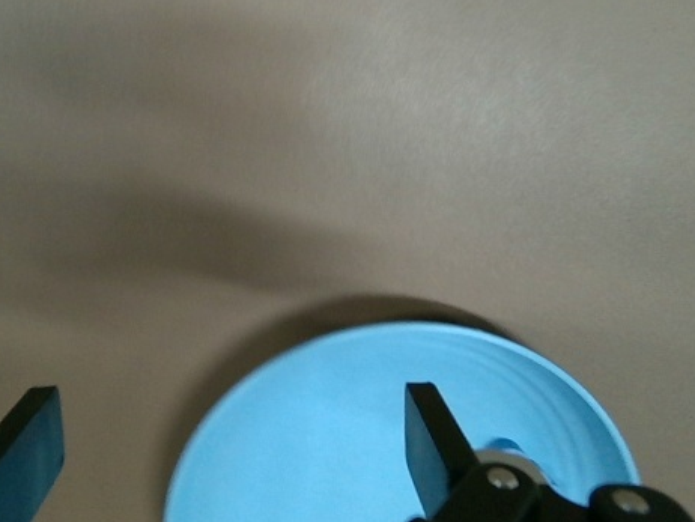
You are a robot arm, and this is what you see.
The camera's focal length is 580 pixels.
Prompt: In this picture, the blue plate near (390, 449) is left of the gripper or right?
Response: right

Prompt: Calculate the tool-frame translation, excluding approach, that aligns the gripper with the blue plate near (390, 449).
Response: Right by 2.5 inches; down by 2.7 inches

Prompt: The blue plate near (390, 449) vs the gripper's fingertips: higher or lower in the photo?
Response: Lower

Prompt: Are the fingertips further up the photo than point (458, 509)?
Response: Yes

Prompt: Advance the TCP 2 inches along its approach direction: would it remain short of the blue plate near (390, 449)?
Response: Yes

